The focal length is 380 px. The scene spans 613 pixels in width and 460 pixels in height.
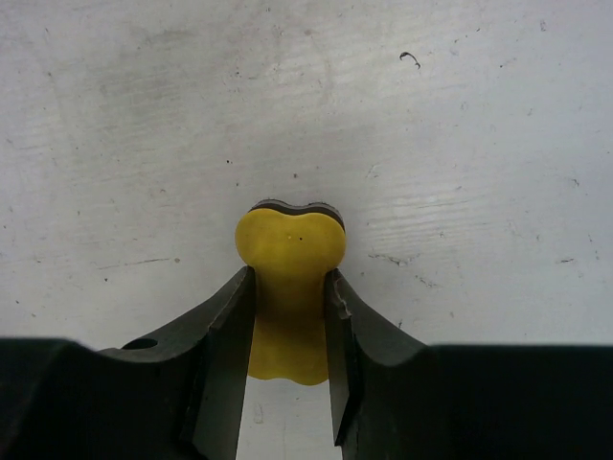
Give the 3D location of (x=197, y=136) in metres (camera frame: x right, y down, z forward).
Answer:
(-0.049, -0.045, 0.169)

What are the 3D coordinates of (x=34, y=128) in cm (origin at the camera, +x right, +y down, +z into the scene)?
(-12.7, -5.0, 17.2)

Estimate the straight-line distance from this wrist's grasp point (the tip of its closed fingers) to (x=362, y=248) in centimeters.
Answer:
4.6

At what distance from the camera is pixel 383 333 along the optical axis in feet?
0.28

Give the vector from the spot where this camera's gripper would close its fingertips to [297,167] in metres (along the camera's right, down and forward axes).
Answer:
(0.002, -0.048, 0.022)

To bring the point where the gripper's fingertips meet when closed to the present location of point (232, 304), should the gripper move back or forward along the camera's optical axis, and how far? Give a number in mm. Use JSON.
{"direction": "back", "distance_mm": 46}

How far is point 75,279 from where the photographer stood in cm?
19.4

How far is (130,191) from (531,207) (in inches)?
7.37

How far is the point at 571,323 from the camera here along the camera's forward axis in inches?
7.31

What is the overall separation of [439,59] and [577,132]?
0.07 m

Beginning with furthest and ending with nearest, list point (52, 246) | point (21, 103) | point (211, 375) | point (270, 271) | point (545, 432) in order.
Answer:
1. point (52, 246)
2. point (21, 103)
3. point (270, 271)
4. point (211, 375)
5. point (545, 432)

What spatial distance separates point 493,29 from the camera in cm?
15.0

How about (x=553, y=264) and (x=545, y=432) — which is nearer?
(x=545, y=432)

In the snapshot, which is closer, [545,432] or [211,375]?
[545,432]

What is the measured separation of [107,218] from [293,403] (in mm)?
139

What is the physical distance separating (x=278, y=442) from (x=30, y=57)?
23.2cm

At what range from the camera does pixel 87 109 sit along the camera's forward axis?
16.9 cm

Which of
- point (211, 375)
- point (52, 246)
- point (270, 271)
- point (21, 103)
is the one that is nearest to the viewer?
point (211, 375)

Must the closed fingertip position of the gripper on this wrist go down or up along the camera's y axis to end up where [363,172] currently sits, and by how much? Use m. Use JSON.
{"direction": "up", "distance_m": 0.045}

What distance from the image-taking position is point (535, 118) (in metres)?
0.16

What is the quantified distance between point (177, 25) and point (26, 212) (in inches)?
4.66

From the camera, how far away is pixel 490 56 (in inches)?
6.03

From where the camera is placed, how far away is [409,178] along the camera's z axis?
17.0 cm

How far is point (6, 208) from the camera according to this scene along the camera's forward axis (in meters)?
0.18

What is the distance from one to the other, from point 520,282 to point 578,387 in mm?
169

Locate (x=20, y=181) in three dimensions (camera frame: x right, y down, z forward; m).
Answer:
(-0.139, -0.026, 0.180)

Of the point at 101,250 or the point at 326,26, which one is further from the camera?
the point at 101,250
